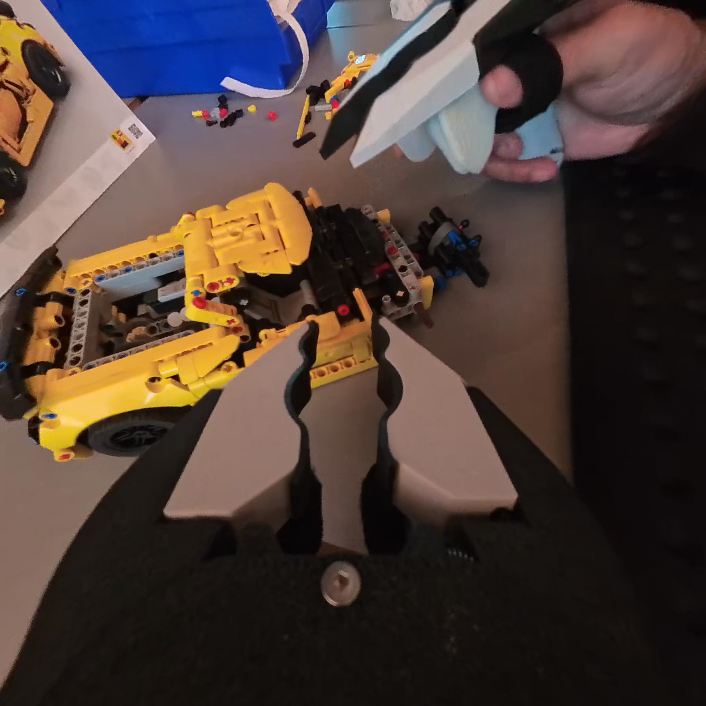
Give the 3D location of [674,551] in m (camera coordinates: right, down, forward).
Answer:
(0.114, 0.070, 0.120)

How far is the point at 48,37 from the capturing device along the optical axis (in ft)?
0.966

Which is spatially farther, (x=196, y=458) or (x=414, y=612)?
(x=196, y=458)

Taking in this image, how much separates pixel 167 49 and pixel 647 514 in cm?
59.0

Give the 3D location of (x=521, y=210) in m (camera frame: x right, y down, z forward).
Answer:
(0.122, -0.104, 0.243)

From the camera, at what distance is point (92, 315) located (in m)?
0.178

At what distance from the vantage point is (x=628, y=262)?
7.27 inches

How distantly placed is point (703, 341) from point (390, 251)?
15.5 cm

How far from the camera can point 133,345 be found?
0.179m

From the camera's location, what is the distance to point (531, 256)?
0.725ft

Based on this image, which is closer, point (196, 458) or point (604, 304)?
point (196, 458)

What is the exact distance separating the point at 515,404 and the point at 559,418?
0.021 m

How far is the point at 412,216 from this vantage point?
0.256m

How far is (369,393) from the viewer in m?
0.188

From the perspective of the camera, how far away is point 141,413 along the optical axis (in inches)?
6.01

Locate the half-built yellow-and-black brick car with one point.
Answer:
[211,299]

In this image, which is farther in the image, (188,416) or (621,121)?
(621,121)

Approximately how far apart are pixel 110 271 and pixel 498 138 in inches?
9.70

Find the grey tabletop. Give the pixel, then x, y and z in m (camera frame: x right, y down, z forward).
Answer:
(488, 363), at (0.075, 0.005, 0.187)
